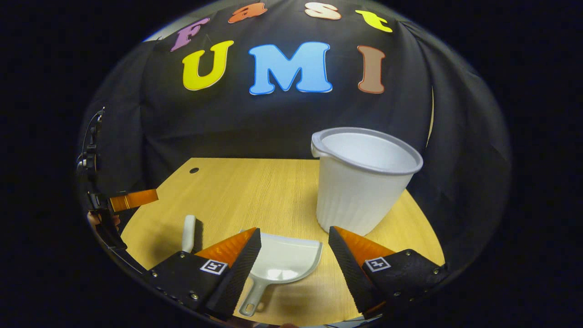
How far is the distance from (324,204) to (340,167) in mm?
114

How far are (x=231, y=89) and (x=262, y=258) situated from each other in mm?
683

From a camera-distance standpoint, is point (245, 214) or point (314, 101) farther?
point (314, 101)

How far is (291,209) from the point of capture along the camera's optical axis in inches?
15.81

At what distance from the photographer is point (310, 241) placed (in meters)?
0.29

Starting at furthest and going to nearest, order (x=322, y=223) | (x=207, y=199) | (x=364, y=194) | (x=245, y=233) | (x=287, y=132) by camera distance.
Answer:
(x=287, y=132) → (x=207, y=199) → (x=322, y=223) → (x=364, y=194) → (x=245, y=233)

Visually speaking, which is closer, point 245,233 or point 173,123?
point 245,233

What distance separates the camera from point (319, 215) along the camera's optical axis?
32.4 centimetres

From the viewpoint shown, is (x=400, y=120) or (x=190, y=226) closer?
(x=190, y=226)

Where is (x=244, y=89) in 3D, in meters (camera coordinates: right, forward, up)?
(-0.200, 0.509, 0.373)

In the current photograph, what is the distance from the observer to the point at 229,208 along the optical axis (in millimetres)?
405

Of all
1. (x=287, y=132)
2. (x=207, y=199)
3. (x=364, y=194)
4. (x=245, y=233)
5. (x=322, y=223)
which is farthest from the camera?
(x=287, y=132)

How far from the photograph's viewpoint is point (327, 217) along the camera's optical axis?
0.954ft

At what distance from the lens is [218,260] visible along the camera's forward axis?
0.237ft

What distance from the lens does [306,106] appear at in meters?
0.56

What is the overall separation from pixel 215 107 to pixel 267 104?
24.8 cm

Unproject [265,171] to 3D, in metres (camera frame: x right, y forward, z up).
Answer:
(-0.107, 0.572, -0.017)

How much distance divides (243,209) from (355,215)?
311 millimetres

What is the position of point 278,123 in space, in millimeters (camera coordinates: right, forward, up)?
(-62, 603, 216)

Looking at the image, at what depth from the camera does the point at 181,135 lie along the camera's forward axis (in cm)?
60.6

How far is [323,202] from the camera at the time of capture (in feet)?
0.94

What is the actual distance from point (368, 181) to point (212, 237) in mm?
390

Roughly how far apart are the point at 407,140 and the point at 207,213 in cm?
94.2
